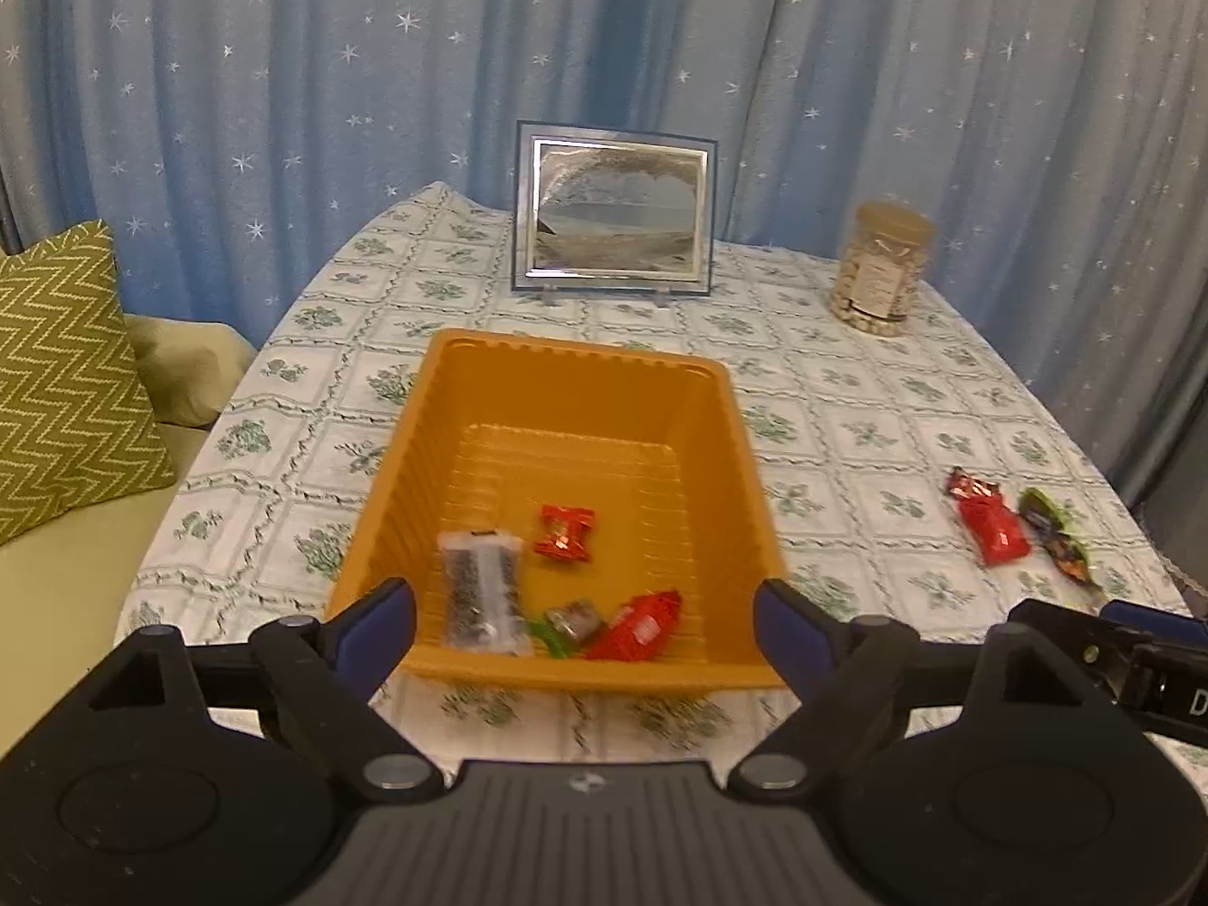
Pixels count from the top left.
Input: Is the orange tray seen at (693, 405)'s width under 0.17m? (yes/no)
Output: No
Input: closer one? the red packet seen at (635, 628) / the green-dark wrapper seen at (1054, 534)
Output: red packet
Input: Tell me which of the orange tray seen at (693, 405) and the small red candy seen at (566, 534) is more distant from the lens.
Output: orange tray
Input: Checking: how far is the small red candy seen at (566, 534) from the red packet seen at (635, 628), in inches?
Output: 3
